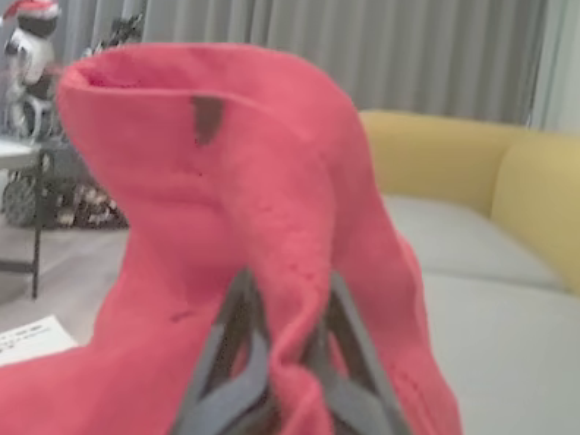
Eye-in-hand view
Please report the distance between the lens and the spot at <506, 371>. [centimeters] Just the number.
101.2

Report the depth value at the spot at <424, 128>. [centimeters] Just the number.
286.4

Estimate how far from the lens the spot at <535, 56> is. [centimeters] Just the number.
361.7

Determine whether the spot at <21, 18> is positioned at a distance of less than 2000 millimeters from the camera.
No.

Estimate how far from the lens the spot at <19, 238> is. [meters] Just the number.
2.898

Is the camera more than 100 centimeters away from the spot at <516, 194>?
Yes.

